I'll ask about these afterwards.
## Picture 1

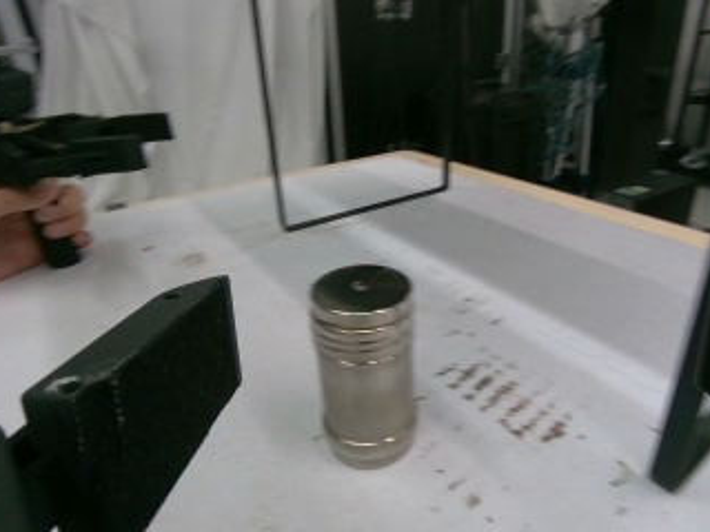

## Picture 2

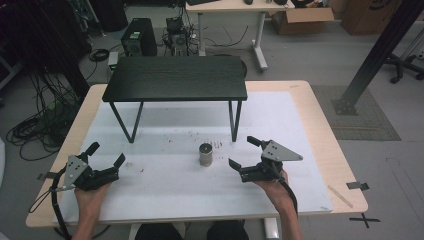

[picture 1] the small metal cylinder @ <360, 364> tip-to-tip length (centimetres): 8.6
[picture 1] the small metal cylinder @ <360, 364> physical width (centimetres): 3.5
